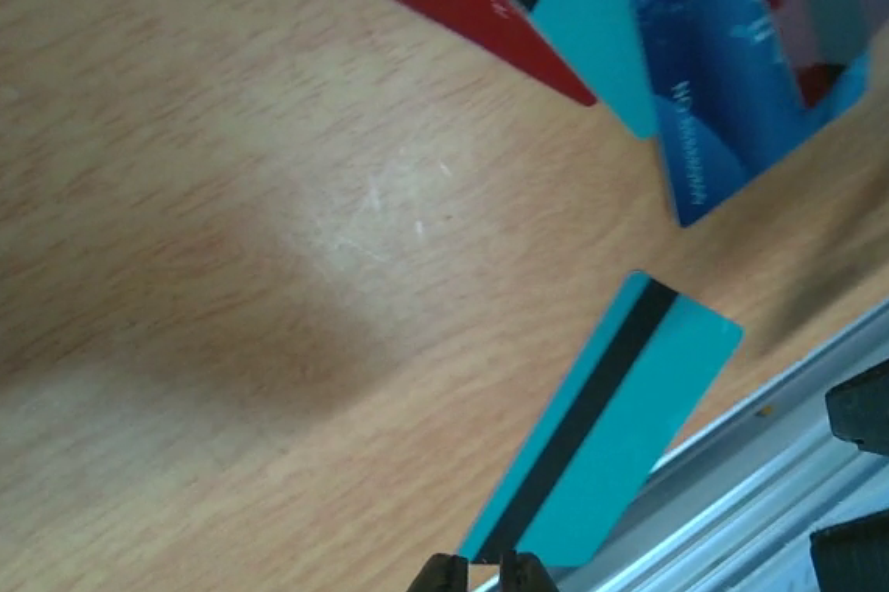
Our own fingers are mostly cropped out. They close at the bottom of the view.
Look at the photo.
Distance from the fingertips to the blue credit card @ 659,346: 3.2 in.
